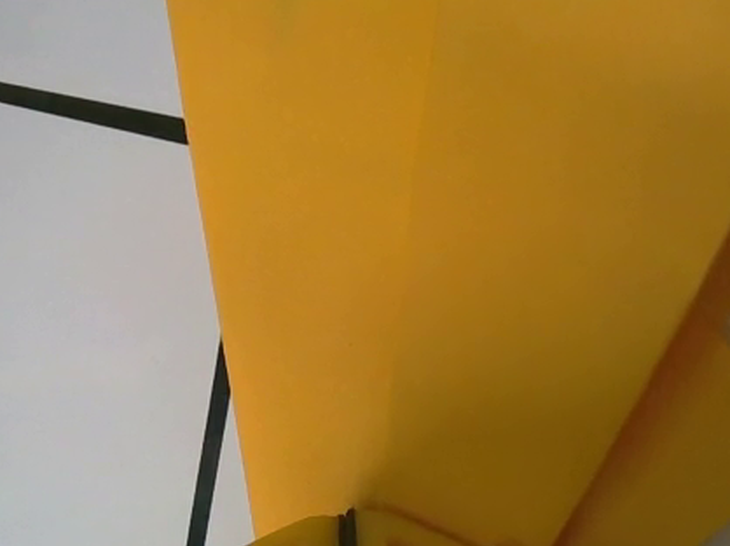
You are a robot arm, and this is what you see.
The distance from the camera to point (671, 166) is 68 millimetres.
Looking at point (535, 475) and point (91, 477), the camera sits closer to point (535, 475).
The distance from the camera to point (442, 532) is 85 millimetres.
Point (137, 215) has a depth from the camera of 117 millimetres.
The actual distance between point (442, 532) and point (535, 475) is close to 15 millimetres.
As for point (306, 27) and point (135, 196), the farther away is point (135, 196).
